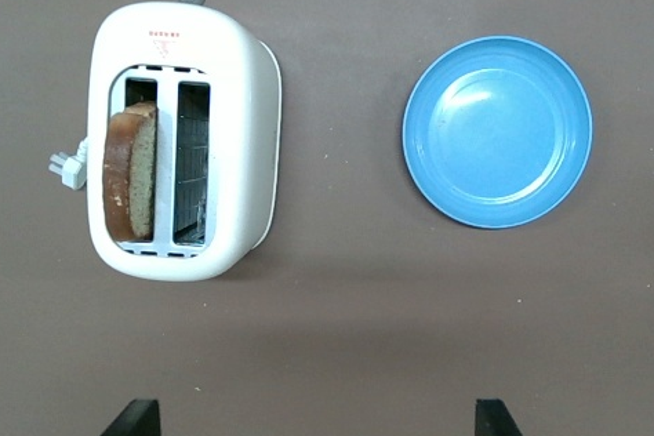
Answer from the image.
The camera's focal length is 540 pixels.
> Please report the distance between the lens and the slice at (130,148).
I'd say 376 mm.
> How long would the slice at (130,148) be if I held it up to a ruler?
100 mm or so.
